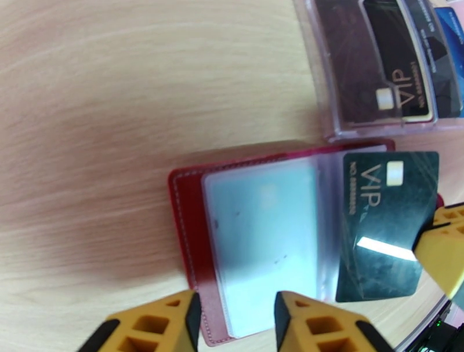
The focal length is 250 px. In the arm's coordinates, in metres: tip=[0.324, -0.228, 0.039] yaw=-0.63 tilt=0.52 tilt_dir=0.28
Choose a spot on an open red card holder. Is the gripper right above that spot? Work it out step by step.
Open red card holder: at (185, 231)
Going straight down, the gripper lands at: (221, 274)
Error right in the picture: about -0.016 m
Error up in the picture: about 0.023 m
Picture right, in the arm's axes = (cos(yaw), sin(yaw)) = (cos(-0.63), sin(-0.63)) = (0.808, -0.589)
Picture up, in the arm's axes = (-sin(yaw), cos(yaw)) = (0.589, 0.808)
Move = error right * picture right + error up * picture up = -0.016 * (0.808, -0.589) + 0.023 * (0.589, 0.808) = (0.001, 0.028) m
Target = tip + move = (0.324, -0.228) + (0.001, 0.028) = (0.325, -0.200) m
Distance to move = sqrt(0.001^2 + 0.028^2) = 0.028 m
Lined up (within 0.02 m)? 0.028 >= 0.02, so no
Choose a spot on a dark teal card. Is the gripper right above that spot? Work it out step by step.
Dark teal card: at (385, 231)
Going straight down, the gripper lands at: (221, 274)
Error right in the picture: about 0.079 m
Error up in the picture: about 0.021 m
Picture right, in the arm's axes = (cos(yaw), sin(yaw)) = (cos(-0.63), sin(-0.63)) = (0.808, -0.589)
Picture up, in the arm's axes = (-sin(yaw), cos(yaw)) = (0.589, 0.808)
Move = error right * picture right + error up * picture up = 0.079 * (0.808, -0.589) + 0.021 * (0.589, 0.808) = (0.076, -0.030) m
Target = tip + move = (0.324, -0.228) + (0.076, -0.030) = (0.400, -0.258) m
Distance to move = sqrt(0.076^2 + (-0.030)^2) = 0.082 m
Lined up (within 0.02 m)? 0.082 >= 0.02, so no
